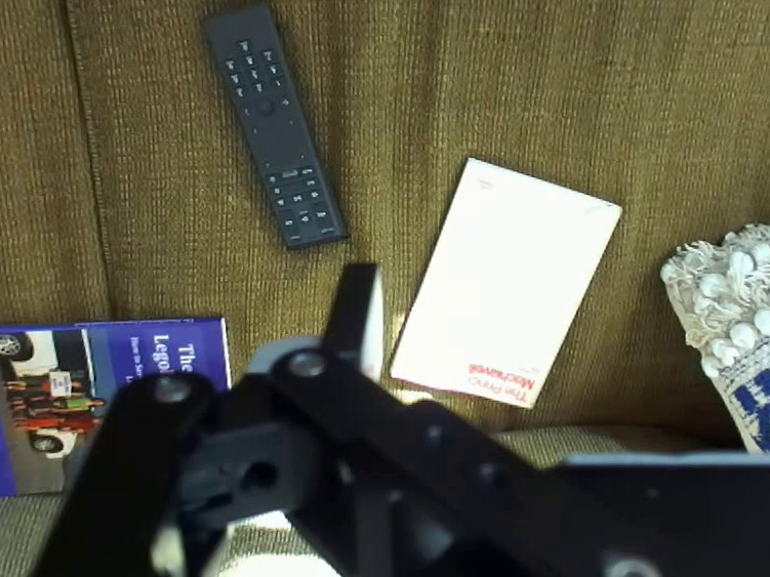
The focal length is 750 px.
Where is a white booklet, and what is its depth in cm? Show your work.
Position in the image: (508, 284)
Endpoints: (429, 262), (573, 318)
Size in the image = √((573 - 429)² + (318 - 262)²) = 155 px
True size ≈ 12.6 cm
Depth = focal length × true size / size in the image = 750 × 12.6 / 155 = 61.0 cm
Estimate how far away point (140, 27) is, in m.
0.50
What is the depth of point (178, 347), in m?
0.58
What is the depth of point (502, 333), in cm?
60.1
